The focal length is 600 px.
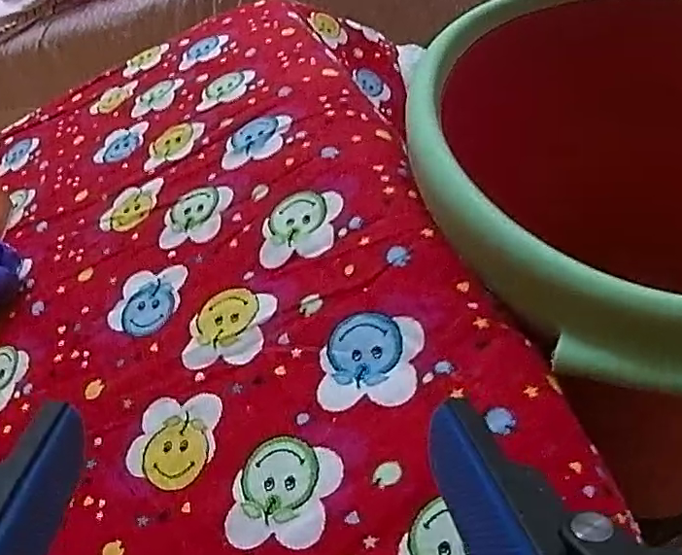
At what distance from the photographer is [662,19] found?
0.925 ft

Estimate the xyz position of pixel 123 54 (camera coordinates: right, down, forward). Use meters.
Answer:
(-0.401, -0.421, 1.015)

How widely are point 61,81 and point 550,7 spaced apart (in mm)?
1115

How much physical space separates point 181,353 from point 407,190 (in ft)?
0.362

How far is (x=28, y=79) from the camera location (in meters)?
1.140

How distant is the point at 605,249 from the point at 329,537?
291mm

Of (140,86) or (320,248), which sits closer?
(320,248)

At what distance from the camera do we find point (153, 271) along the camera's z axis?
258 millimetres

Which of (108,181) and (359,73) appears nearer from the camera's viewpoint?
(108,181)

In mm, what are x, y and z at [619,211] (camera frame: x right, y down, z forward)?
(181, -40, 354)

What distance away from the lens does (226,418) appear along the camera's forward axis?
0.648 feet

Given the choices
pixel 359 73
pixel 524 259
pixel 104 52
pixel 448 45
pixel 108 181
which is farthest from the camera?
pixel 104 52

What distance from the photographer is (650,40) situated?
29.0 cm

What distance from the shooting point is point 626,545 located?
7.4 centimetres

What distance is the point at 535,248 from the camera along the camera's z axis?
17.8 centimetres

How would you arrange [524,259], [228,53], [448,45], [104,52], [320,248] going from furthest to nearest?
[104,52] > [228,53] > [448,45] > [320,248] > [524,259]

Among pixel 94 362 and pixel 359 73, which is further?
pixel 359 73

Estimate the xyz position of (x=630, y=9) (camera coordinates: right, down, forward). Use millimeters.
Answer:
(170, -147, 286)

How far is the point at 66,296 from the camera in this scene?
0.267 meters

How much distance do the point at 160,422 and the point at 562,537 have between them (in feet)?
0.528

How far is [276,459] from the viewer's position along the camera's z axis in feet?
0.598

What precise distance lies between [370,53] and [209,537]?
406 millimetres

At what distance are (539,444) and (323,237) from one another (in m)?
0.118
